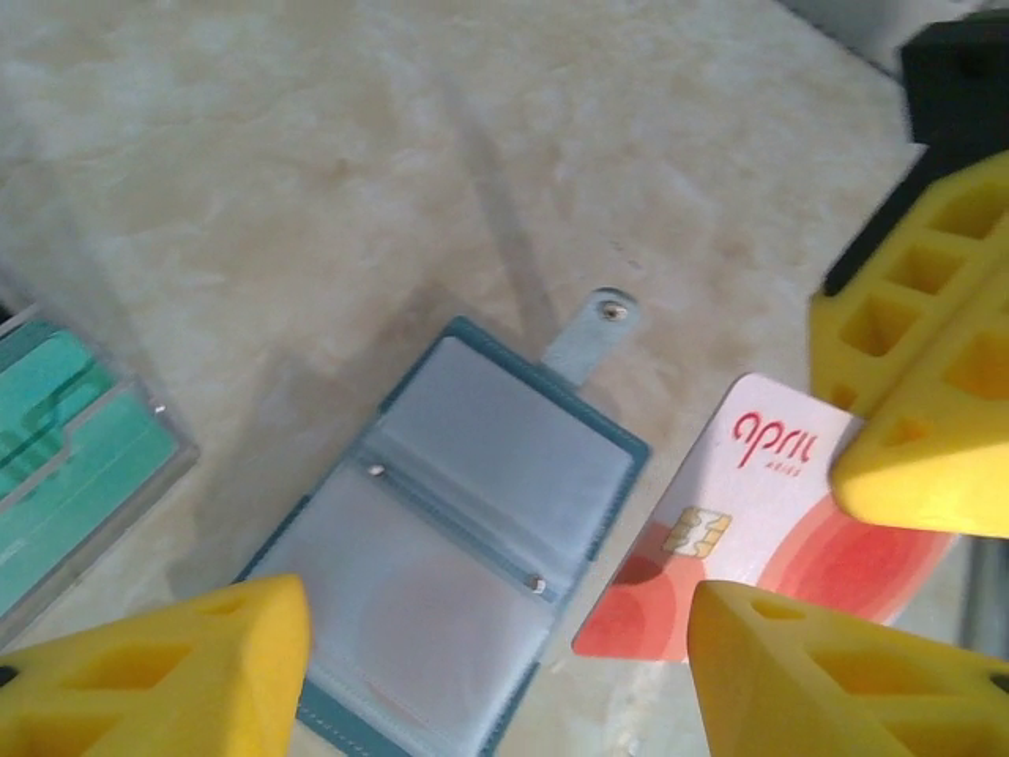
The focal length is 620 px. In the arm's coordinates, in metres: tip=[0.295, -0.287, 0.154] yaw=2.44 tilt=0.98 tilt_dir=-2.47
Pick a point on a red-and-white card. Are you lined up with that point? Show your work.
Red-and-white card: pixel (741, 521)
Going straight down, the gripper lands at: (385, 666)
Offset right in the image ≈ 0.038 m
Offset up in the image ≈ 0.014 m
Image right, in the arm's axes = (cos(yaw), sin(yaw)) = (cos(2.44), sin(2.44)) = (-0.764, 0.645)
Image up, in the arm's axes = (-sin(yaw), cos(yaw)) = (-0.645, -0.764)
Move = offset right × image right + offset up × image up = 0.038 × (-0.764, 0.645) + 0.014 × (-0.645, -0.764) = (-0.038, 0.014) m
New position = tip + move = (0.295, -0.287) + (-0.038, 0.014) = (0.257, -0.273) m
Length of the move = √((-0.038)² + 0.014²) = 0.040 m
Lined up (within 0.02 m)? 0.040 ≥ 0.02, so no
